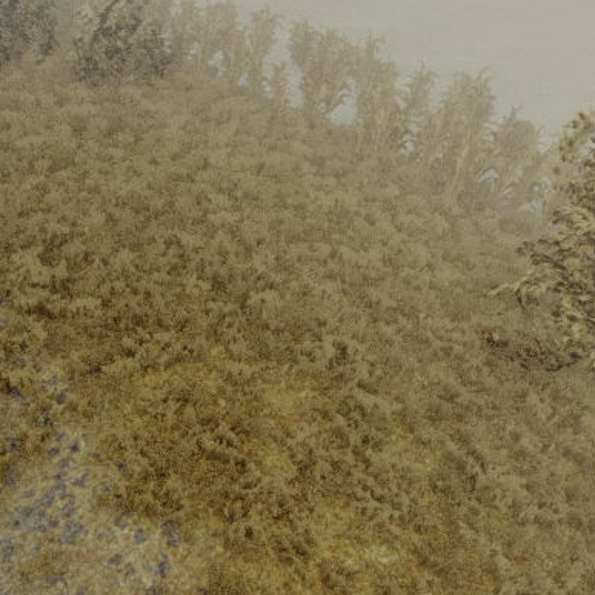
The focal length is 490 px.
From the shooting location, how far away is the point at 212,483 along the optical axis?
643 centimetres

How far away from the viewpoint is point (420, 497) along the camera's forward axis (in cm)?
727

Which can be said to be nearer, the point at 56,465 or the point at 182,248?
the point at 56,465

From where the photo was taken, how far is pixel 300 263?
32.6 ft

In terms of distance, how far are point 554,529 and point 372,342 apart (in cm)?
335

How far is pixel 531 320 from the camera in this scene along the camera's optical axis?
10085mm

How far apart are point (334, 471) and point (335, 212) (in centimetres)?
581

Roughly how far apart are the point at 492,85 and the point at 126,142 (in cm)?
1489

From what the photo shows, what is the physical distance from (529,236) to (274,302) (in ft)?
20.2

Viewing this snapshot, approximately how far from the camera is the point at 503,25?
86.3ft

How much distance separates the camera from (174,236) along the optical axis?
947 centimetres

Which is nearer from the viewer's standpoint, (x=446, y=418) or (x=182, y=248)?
(x=446, y=418)

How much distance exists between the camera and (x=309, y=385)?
8.08 metres

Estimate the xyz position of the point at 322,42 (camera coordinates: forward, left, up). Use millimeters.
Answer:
(15252, -788, 8313)

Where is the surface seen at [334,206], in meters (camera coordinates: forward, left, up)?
(10.96, -0.77, 2.06)

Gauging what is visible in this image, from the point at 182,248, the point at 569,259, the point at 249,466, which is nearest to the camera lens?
the point at 249,466

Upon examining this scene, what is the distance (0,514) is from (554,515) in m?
6.85

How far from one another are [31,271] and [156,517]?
434 cm

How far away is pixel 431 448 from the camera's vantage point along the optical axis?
25.4 ft

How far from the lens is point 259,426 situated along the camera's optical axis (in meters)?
7.11

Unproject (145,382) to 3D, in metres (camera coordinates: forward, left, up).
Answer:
(7.49, 2.35, -1.26)

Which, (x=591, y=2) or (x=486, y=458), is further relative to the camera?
(x=591, y=2)

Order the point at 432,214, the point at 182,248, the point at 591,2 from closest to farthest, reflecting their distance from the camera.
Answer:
1. the point at 182,248
2. the point at 432,214
3. the point at 591,2
